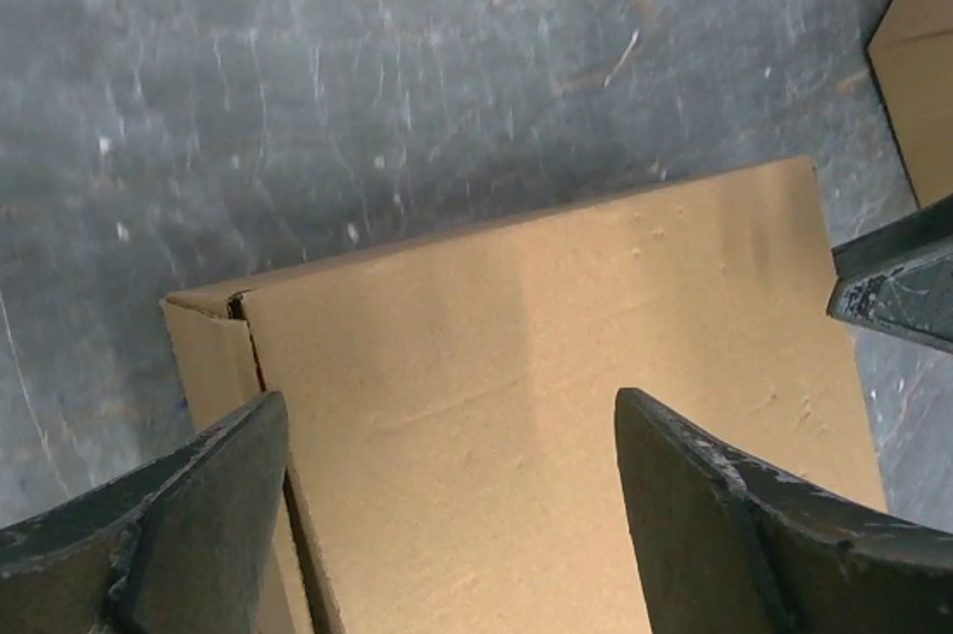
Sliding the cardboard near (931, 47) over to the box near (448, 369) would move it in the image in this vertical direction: down.
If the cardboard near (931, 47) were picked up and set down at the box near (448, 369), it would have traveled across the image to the left.
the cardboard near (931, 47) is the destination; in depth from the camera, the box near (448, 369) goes farther
